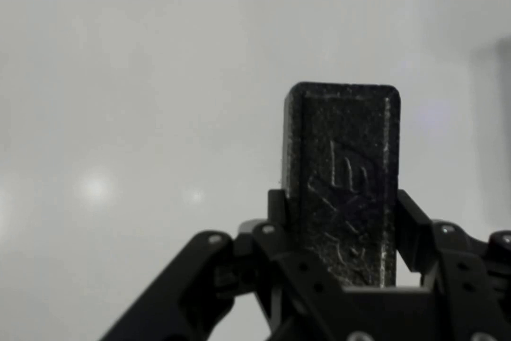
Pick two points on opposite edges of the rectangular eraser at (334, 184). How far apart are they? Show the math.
Real size ≈ 5.0 cm
Opposite edges: (282, 183), (397, 186)
Size in the image = sqrt((397 - 282)^2 + (186 - 183)^2) = 115 px
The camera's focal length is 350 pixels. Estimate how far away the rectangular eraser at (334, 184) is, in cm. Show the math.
Depth = focal length * real size / size in the image = 350 * 5.0 / 115 = 15.2 cm
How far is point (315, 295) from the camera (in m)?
0.085
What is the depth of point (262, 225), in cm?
12.7
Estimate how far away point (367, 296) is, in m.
0.093
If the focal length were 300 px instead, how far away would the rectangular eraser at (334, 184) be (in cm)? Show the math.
Depth = focal length * real size / size in the image = 300 * 5.0 / 115 = 13.0 cm
